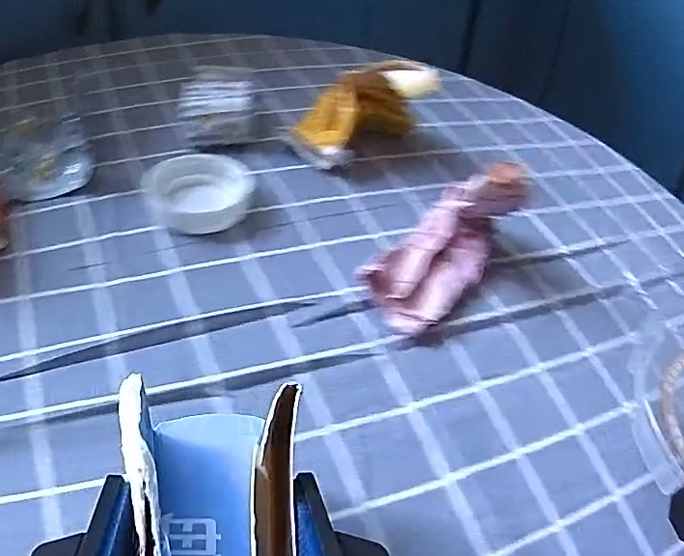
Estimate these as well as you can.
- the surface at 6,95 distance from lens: 29.0 centimetres
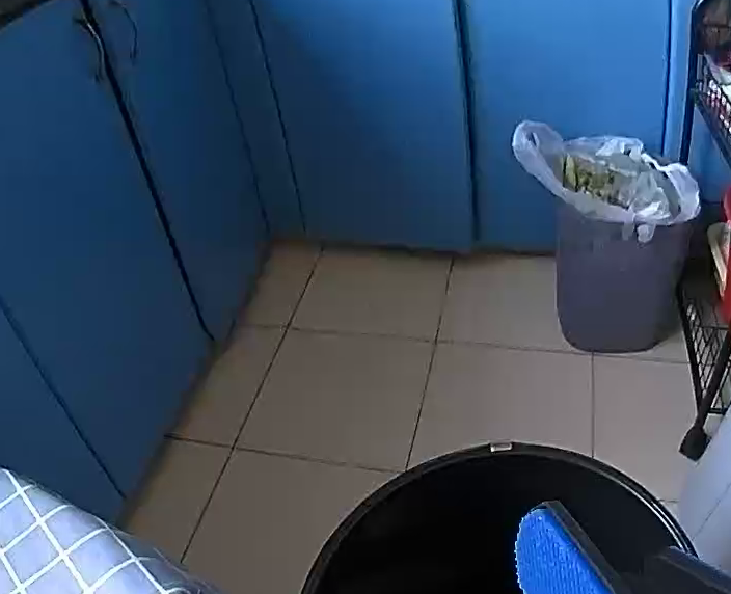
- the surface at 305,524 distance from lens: 93.8 centimetres
